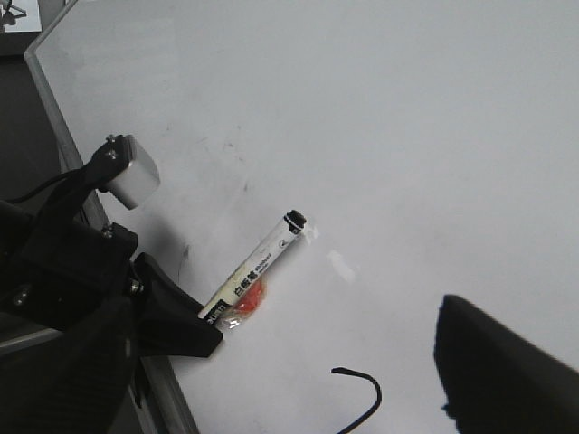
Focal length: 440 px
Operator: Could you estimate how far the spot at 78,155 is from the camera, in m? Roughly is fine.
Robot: Roughly 0.51 metres from the viewpoint.
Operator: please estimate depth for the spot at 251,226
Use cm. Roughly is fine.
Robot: That's 34 centimetres.
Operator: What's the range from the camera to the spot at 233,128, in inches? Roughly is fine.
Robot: 16 inches, roughly.
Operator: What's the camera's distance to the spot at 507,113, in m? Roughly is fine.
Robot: I'd estimate 0.27 metres.
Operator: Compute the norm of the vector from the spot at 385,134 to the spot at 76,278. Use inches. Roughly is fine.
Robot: roughly 8 inches
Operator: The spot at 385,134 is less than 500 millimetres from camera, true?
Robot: yep
